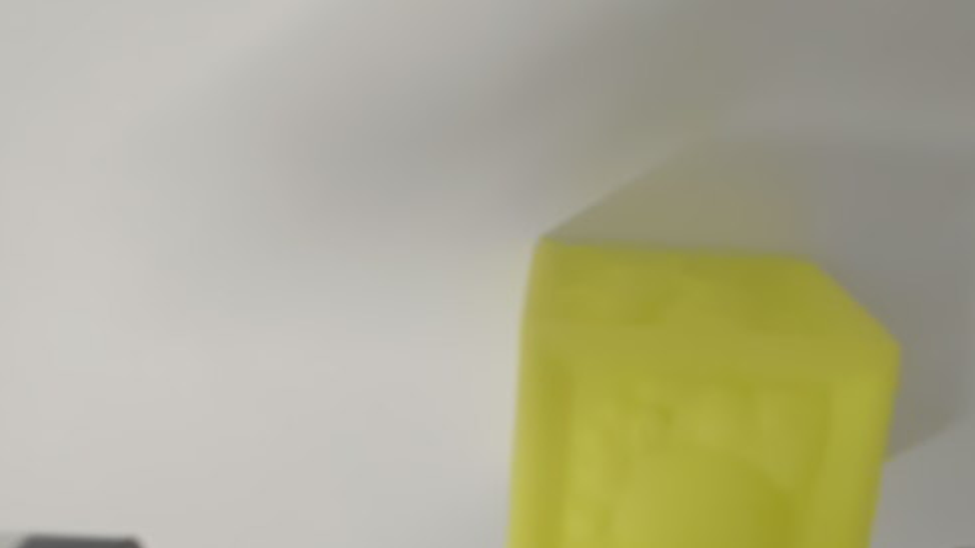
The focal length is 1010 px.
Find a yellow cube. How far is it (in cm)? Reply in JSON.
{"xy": [709, 391], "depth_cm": 14.4}
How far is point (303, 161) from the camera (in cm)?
19.0
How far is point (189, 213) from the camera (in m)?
0.193
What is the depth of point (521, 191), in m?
0.191
